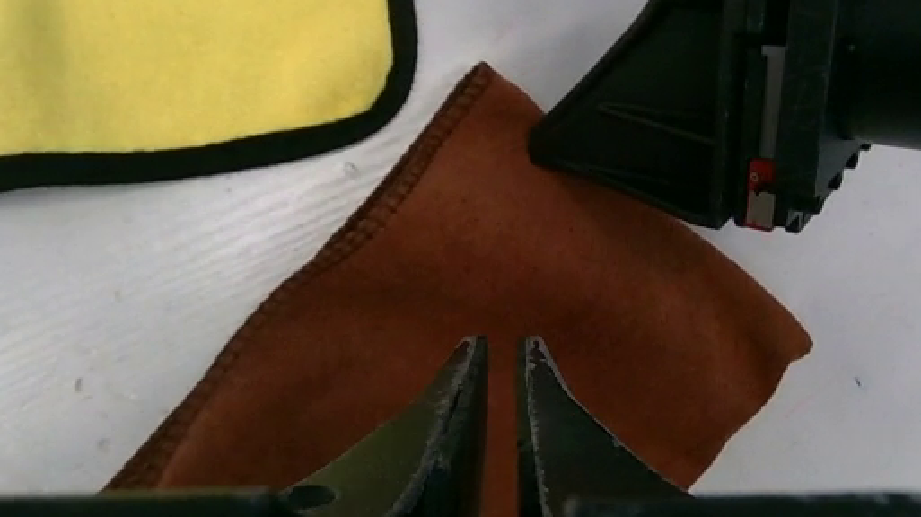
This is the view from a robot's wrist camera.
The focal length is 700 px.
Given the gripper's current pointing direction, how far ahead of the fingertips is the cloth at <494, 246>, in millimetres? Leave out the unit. 70
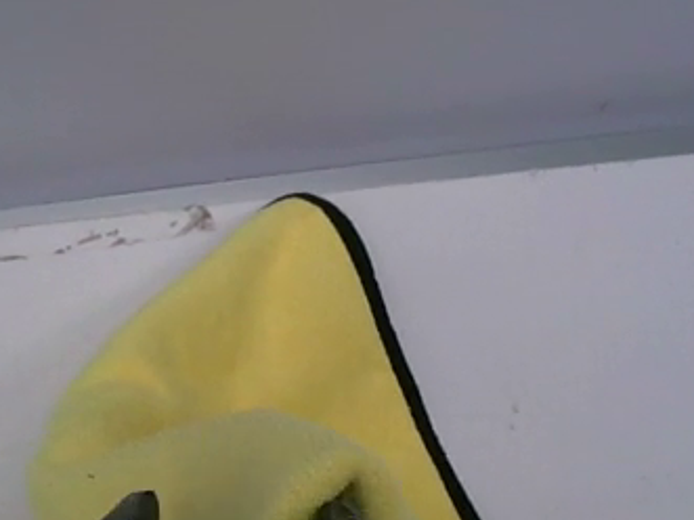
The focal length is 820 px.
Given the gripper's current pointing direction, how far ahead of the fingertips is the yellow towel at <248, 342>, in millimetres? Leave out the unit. 140
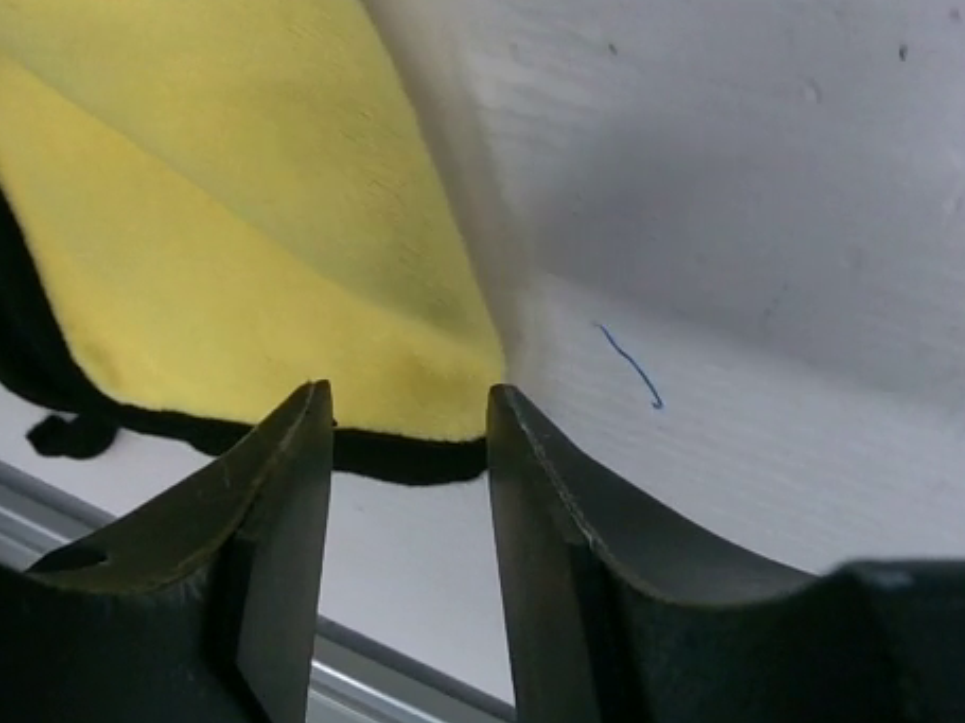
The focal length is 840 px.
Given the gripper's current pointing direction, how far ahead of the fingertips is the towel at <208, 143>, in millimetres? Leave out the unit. 47
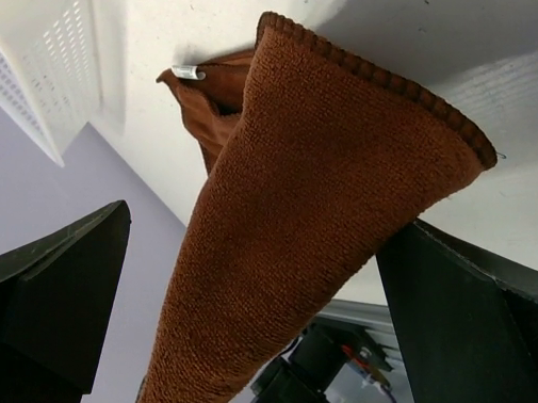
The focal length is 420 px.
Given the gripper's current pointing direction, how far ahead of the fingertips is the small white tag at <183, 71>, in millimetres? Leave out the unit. 180
